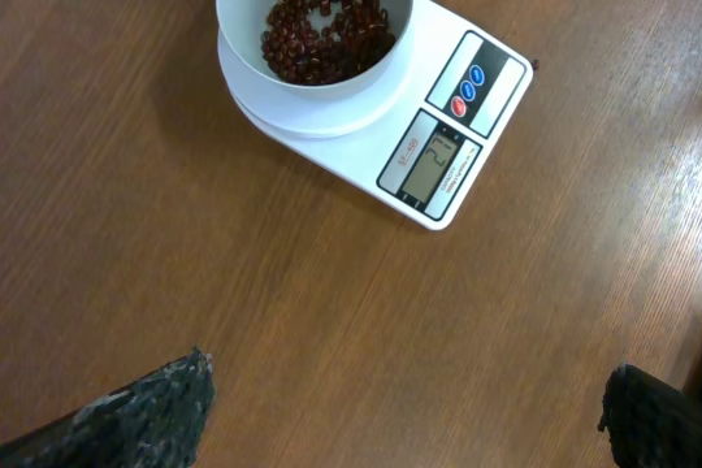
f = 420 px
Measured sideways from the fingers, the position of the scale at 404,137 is 8 mm to the left.
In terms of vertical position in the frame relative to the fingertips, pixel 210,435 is further down.
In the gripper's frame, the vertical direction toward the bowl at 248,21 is up.
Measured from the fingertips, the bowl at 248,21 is 281 mm away.
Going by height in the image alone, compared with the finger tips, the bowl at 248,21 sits higher.
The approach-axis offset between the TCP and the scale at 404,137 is 242 mm.
